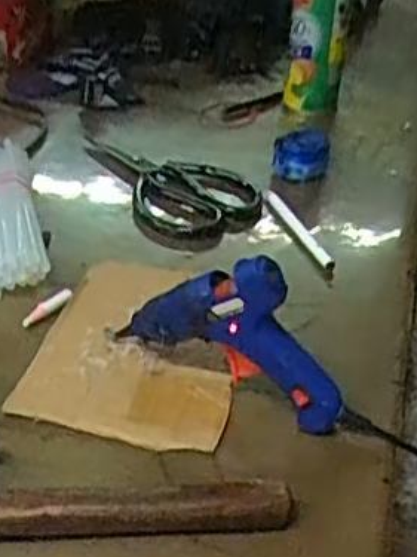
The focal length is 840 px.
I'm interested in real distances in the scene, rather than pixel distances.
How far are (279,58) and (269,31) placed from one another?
2.8cm

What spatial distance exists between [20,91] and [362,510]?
0.60m

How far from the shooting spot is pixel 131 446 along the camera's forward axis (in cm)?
46.9

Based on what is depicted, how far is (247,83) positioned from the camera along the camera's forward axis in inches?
37.85

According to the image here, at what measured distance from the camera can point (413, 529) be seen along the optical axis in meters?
0.64

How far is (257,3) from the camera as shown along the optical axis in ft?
2.94

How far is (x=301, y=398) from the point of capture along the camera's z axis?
47.3 centimetres

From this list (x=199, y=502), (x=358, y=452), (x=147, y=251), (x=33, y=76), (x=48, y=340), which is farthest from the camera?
(x=33, y=76)

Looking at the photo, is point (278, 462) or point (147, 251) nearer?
point (278, 462)

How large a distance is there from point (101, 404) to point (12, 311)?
0.411 ft

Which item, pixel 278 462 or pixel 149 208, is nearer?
pixel 278 462

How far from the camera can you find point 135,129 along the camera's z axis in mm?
829

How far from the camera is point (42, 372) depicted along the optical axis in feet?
1.66

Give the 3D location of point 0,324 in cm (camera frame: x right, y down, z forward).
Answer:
(-14.1, 3.1, 56.5)

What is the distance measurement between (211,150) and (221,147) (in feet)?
0.03

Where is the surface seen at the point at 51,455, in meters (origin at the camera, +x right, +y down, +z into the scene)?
(-0.090, 0.101, 0.470)

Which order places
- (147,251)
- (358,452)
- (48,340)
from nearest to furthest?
(358,452)
(48,340)
(147,251)

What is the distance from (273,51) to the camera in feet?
3.00

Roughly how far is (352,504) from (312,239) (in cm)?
25.6

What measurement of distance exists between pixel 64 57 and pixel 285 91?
0.23 metres

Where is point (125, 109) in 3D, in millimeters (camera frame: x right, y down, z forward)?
(-84, -167, 865)

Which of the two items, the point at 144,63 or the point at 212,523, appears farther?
the point at 144,63

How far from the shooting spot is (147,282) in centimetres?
59.9
